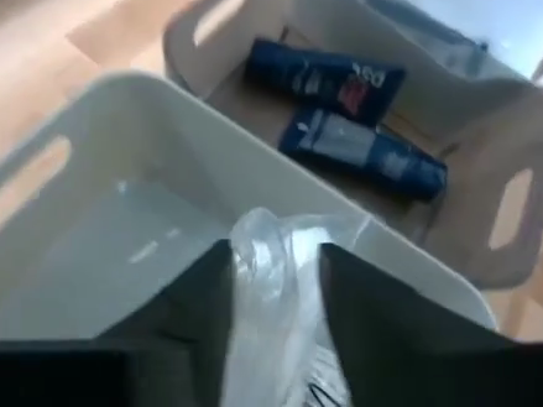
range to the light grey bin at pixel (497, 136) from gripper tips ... 21.8cm
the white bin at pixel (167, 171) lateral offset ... 5.2cm to the left
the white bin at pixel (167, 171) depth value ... 22.5cm
